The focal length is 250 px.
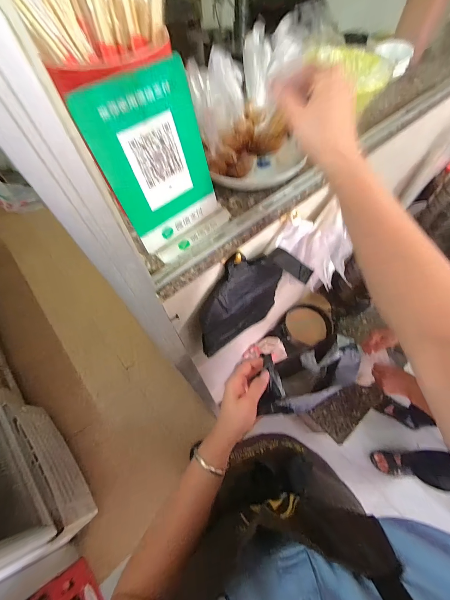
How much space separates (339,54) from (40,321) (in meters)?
2.011

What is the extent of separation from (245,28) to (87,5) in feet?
7.729

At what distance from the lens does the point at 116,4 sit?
23.2 cm

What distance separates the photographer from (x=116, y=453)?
1413 millimetres

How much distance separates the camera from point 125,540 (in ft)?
4.357

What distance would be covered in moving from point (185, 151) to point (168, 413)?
1.602 meters

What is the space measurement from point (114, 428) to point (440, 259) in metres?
1.641

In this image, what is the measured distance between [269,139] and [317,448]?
153.1 cm

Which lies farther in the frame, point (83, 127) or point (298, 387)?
point (298, 387)

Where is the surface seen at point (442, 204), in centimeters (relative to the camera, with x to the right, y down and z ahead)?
(74.9, -33.1, 86.8)

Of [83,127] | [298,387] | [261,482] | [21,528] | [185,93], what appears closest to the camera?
[83,127]

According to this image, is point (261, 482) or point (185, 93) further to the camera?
point (261, 482)

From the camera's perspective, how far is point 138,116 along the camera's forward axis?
0.231m

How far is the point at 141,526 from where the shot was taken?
1.371 m

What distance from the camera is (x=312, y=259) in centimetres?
58.3

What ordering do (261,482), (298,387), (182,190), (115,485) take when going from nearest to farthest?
1. (182,190)
2. (261,482)
3. (298,387)
4. (115,485)

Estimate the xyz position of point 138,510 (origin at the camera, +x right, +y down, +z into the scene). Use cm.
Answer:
(-48.2, 116.9, 139.5)

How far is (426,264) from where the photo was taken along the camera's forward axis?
0.800 feet

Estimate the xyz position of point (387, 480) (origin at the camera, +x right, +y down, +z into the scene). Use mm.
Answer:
(741, 825, 1149)

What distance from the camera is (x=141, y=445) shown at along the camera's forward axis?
1.484 meters

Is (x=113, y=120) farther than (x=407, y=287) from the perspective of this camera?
No

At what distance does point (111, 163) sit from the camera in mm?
234

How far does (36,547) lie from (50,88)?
1.344 meters
